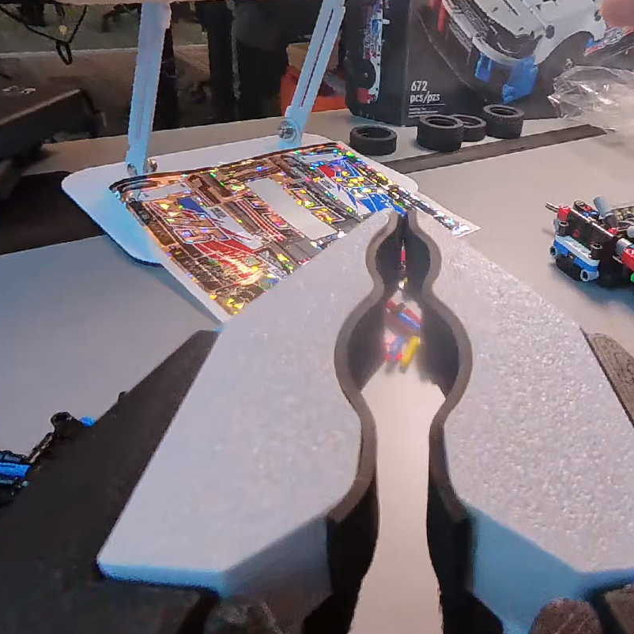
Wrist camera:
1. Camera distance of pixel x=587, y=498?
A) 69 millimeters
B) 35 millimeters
A
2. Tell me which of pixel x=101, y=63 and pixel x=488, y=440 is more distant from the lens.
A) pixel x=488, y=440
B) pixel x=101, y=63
B
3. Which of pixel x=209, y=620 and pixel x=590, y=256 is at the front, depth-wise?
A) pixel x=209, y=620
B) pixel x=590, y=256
A
